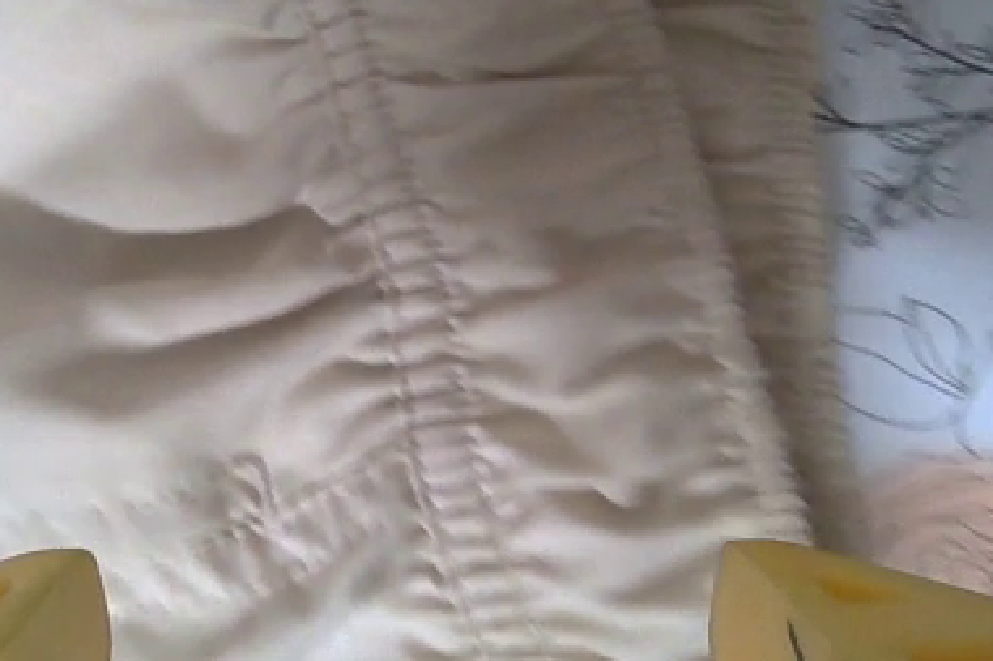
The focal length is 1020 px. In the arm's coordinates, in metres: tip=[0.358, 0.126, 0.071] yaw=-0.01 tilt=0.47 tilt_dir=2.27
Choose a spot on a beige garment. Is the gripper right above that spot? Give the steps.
Beige garment: at (124, 134)
Going straight down, the gripper lands at: (510, 446)
Error right in the picture ≈ -0.062 m
Error up in the picture ≈ 0.042 m
Picture right, in the arm's axes = (cos(yaw), sin(yaw)) = (cos(-0.01), sin(-0.01)) = (1.000, -0.010)
Picture up, in the arm's axes = (-sin(yaw), cos(yaw)) = (0.010, 1.000)
Move = error right × picture right + error up × picture up = -0.062 × (1.000, -0.010) + 0.042 × (0.010, 1.000) = (-0.062, 0.043) m
Target = tip + move = (0.358, 0.126) + (-0.062, 0.043) = (0.296, 0.169) m
Length of the move = √((-0.062)² + 0.043²) = 0.075 m
Lined up (within 0.02 m)? 0.075 ≥ 0.02, so no
